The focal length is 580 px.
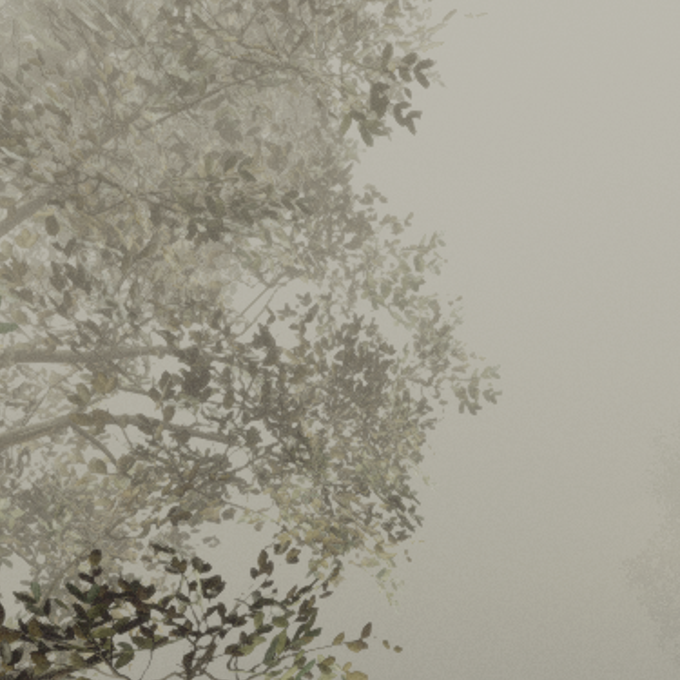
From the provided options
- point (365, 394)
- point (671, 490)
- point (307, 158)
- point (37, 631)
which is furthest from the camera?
point (671, 490)

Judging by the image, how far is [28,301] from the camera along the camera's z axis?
300 inches

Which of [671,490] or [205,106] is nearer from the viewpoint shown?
[205,106]

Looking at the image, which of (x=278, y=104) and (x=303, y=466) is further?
(x=278, y=104)

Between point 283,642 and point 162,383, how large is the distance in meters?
3.14

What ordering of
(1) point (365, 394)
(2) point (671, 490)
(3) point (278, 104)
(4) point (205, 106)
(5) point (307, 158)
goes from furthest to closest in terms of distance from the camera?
1. (2) point (671, 490)
2. (3) point (278, 104)
3. (5) point (307, 158)
4. (1) point (365, 394)
5. (4) point (205, 106)

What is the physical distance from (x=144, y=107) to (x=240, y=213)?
161 centimetres

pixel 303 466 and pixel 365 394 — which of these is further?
pixel 365 394

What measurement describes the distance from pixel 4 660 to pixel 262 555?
6.46ft

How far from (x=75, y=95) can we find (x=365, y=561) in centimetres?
623

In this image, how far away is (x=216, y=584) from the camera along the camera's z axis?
197 inches

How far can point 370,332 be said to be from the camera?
8.97 meters

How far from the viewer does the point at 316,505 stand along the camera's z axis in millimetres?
7388

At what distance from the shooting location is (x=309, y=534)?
6.79 metres

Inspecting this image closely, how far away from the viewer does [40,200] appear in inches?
321

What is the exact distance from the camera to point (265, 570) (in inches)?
221

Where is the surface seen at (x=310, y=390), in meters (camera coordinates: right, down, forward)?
(-0.32, 0.71, 8.14)

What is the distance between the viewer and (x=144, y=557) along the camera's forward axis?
6807mm

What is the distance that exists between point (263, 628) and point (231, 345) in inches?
127

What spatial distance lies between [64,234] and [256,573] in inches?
433
